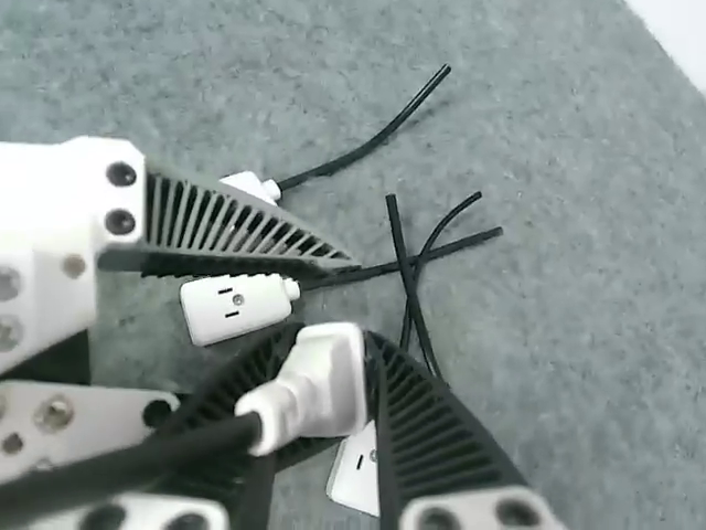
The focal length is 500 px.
Input: How do the spot at column 563, row 16 and the white outlet socket at column 232, row 309 compare, which is closer to the camera?
Output: Closer: the white outlet socket at column 232, row 309
Input: Is the white two-prong plug at column 320, row 381 nearer than 20 cm to the camera or not?
Output: Yes
Input: The white two-prong plug at column 320, row 381 from the white outlet socket at column 232, row 309, distance?
Output: 15.4 cm or so.
Input: What is the direct line distance between the spot at column 585, row 198 and the spot at column 450, row 148?
Output: About 9.8 cm.
Input: distance from camera to the spot at column 516, row 498?
Output: Its depth is about 7.6 cm.
Input: How far is the spot at column 516, row 498 from the spot at column 305, row 44?
Output: 30.3 cm
